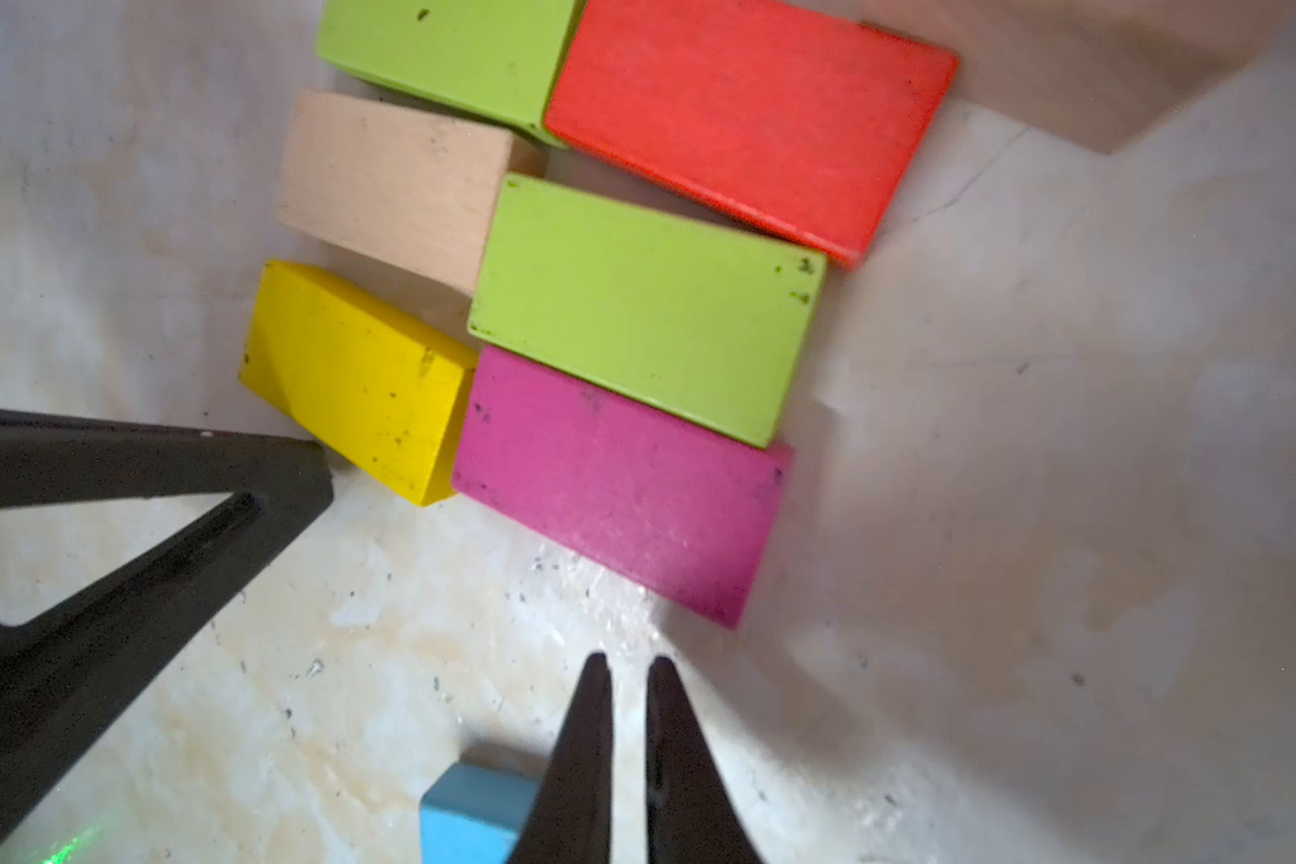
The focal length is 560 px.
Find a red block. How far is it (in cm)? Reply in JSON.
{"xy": [755, 101], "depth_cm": 8.8}
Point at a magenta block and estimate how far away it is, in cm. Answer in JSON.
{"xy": [634, 486], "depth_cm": 9.9}
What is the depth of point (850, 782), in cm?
9.9
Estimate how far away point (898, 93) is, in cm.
8.0
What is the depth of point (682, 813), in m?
0.07
